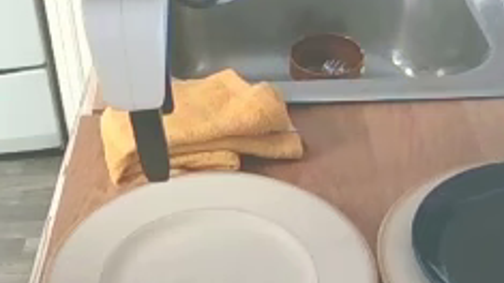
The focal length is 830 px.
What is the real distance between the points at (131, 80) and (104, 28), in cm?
3.7
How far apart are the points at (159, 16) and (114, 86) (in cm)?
5.3
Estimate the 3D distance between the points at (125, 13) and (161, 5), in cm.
2.2
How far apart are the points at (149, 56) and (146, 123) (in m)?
0.087
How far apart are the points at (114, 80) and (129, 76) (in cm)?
1.0
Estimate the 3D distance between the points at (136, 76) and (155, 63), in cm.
1.5
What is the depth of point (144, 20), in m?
0.491
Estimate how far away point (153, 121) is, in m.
0.573
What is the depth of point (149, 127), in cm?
57.8
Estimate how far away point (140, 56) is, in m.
0.499
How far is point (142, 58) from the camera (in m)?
0.499
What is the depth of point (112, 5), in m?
0.493
